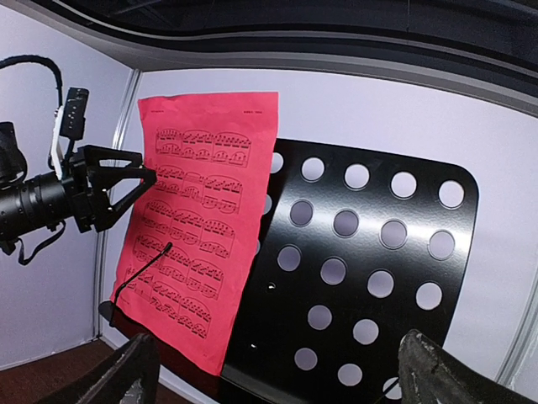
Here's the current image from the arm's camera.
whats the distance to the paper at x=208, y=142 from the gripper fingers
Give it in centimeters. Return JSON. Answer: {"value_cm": 24.9}
